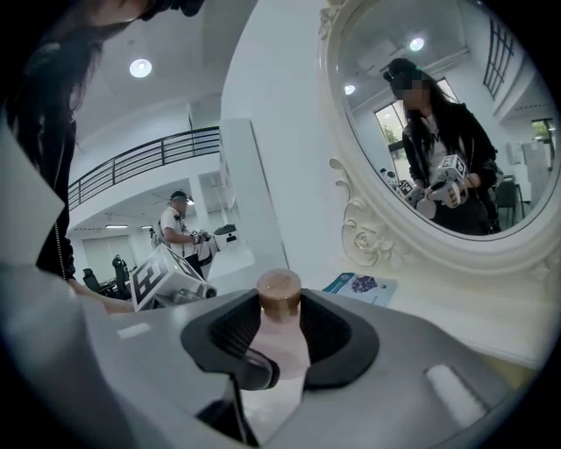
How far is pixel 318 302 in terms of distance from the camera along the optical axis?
7.5 cm

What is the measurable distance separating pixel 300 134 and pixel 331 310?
56.6 cm

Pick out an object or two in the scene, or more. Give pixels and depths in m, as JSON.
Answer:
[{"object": "brown cap", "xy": [279, 288], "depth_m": 0.092}]

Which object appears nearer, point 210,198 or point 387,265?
point 387,265

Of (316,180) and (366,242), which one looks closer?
(366,242)

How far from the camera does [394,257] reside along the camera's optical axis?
24.2 cm

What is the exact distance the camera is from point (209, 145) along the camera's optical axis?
286.2cm

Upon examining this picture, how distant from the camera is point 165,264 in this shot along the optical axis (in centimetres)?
10.7

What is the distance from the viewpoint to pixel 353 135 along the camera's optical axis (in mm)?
259

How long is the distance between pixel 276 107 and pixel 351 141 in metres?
0.513

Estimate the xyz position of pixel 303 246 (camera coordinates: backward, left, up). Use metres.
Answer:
(-0.728, -0.129, -0.133)

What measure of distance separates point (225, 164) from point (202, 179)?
241.8 centimetres

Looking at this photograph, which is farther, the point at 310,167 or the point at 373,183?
the point at 310,167

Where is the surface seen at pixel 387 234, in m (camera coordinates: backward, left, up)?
(-0.249, -0.237, -0.026)

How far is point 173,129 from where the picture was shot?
99.30 inches

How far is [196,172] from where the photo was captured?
8.612 ft

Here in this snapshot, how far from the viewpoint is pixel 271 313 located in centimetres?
9.4

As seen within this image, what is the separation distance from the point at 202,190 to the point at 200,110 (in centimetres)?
262.1
